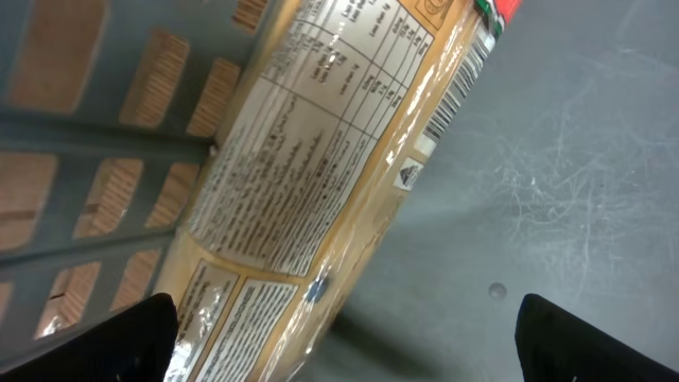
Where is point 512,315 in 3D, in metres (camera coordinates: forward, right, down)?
(0.138, 0.070, 0.050)

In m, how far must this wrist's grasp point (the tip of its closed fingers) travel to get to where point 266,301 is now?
0.023

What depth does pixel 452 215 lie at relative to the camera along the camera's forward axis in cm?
14.0

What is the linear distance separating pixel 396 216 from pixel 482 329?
5.8cm

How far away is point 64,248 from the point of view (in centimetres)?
9.3

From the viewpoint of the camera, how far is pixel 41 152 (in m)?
0.077

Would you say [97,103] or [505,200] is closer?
[97,103]

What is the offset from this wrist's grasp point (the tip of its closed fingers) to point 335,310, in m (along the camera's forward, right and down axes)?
(0.031, -0.001, 0.010)

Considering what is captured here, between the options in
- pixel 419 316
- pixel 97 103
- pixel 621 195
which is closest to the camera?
pixel 97 103

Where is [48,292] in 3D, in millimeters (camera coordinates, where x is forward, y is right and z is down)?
(95, -82, 28)

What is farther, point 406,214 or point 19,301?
point 406,214

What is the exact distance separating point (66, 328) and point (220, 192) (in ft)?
0.222

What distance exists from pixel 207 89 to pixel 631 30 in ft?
0.474

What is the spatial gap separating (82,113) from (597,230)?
16.6cm

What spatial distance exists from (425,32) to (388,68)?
0.014 meters

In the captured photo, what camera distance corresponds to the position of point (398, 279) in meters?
0.149

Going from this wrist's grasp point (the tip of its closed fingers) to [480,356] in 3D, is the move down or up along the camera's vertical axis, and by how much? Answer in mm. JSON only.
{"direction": "down", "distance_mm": 35}

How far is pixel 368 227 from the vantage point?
111mm

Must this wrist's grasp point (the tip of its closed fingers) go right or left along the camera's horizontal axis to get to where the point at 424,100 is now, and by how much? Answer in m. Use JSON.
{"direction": "right", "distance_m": 0.025}

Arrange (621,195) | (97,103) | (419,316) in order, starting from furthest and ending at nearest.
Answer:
(419,316)
(621,195)
(97,103)

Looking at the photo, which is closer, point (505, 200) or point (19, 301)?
point (19, 301)

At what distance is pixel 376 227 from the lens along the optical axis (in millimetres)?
114

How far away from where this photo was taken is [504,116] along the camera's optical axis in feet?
0.431

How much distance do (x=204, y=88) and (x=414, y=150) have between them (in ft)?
0.217

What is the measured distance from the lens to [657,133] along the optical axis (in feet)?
0.392

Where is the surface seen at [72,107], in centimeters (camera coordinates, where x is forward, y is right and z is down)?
(7.7, -6.0, -1.9)

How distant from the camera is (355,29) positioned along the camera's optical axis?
86mm
